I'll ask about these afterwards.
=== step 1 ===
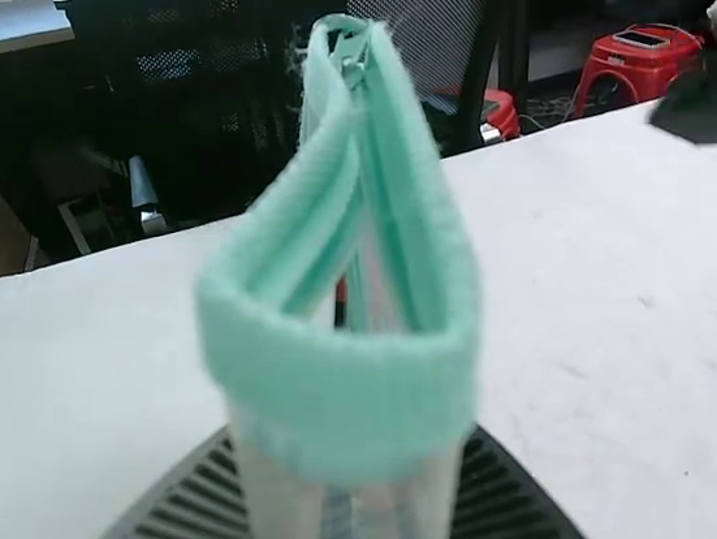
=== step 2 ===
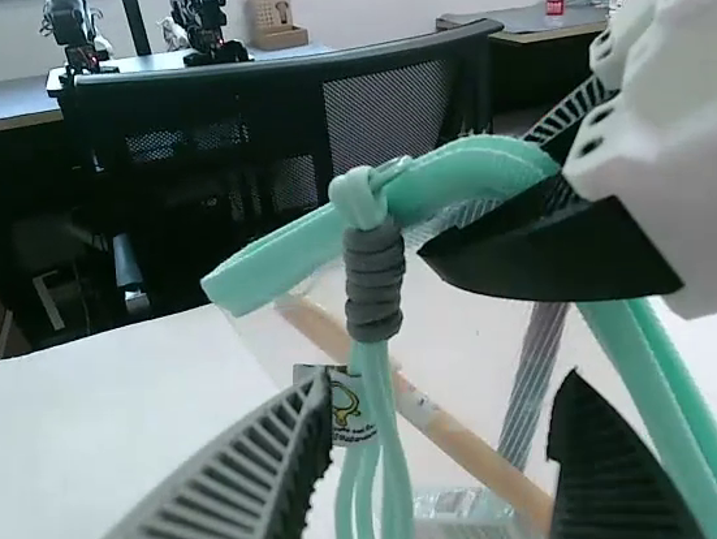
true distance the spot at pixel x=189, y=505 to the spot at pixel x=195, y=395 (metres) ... 0.383
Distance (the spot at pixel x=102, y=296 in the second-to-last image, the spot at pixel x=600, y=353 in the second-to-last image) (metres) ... 0.352
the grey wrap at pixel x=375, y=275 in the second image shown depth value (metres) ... 0.141
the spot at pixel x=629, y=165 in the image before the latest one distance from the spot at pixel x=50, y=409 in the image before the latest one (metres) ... 0.428
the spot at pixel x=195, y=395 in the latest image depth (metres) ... 0.455
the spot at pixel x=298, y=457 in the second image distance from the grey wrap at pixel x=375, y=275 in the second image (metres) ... 0.051
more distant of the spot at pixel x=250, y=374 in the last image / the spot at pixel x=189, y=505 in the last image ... spot at pixel x=250, y=374 in the last image
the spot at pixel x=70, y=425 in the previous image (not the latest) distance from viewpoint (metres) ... 0.346
